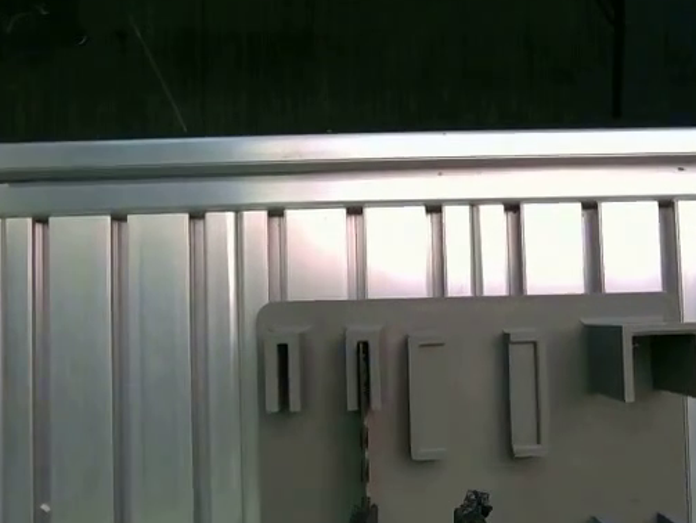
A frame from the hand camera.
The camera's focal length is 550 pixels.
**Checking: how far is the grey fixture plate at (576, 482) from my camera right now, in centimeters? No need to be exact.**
It's about 25 cm away.

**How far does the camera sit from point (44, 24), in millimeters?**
Depth: 1171 mm.

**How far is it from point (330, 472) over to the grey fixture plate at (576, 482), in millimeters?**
It's about 120 mm.

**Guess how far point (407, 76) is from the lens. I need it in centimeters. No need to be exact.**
Its depth is about 113 cm.

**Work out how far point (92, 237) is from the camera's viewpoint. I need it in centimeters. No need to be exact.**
Close to 28 cm.

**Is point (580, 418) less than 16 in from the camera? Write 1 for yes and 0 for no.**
1

